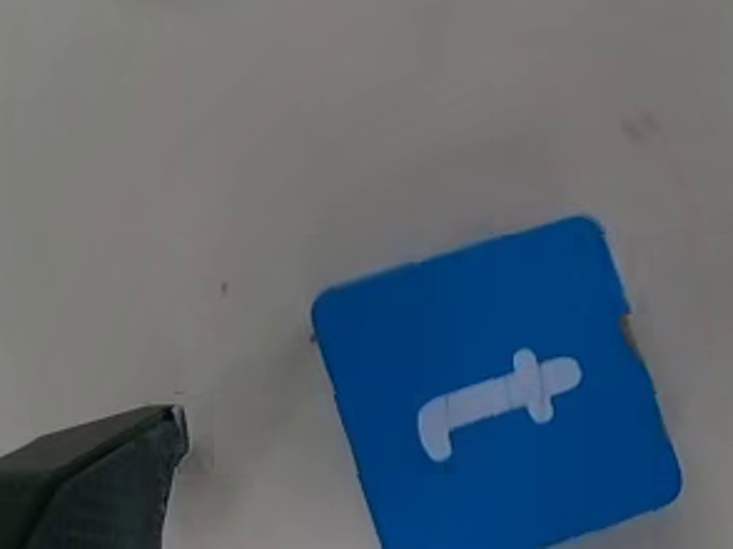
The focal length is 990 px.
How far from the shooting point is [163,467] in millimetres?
92

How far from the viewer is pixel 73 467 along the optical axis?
7.9cm

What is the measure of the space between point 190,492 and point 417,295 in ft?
0.109

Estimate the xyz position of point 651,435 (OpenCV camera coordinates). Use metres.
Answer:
(0.028, 0.016, 0.094)

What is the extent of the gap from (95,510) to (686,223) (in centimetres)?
7.2

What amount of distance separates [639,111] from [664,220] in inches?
0.54

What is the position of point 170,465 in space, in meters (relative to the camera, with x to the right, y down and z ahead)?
(-0.018, 0.018, 0.093)

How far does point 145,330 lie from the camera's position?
11.2 cm

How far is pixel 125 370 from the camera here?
11.1 cm

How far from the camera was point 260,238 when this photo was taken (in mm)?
114

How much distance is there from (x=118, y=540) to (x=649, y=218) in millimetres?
68

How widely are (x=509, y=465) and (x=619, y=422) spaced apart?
0.038 feet

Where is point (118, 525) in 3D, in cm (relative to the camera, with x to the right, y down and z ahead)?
(-2.1, 2.2, 8.6)

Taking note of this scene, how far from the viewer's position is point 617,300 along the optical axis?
9.7cm

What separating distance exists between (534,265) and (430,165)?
23mm

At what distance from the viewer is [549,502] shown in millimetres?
92

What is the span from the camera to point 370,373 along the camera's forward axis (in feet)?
0.312

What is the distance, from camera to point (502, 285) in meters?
0.097
